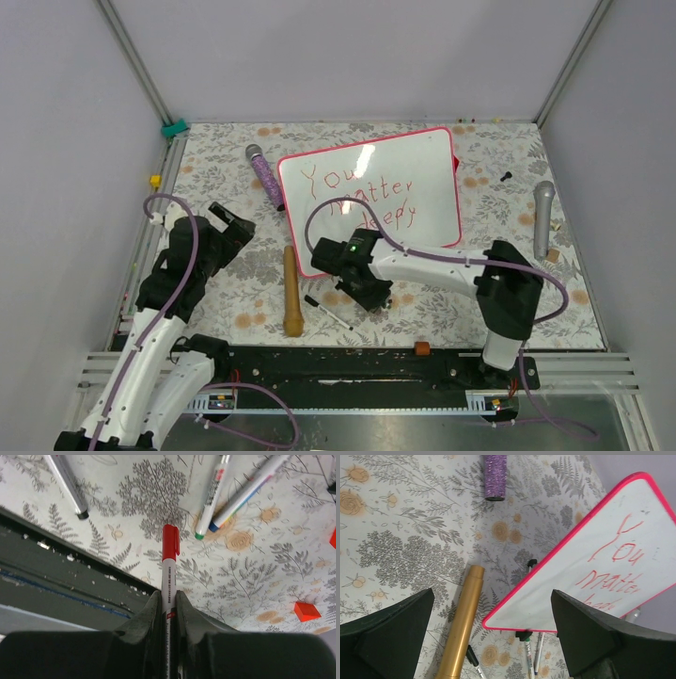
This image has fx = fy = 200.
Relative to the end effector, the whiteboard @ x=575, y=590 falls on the right.
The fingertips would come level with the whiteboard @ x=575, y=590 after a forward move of 10.8 centimetres.
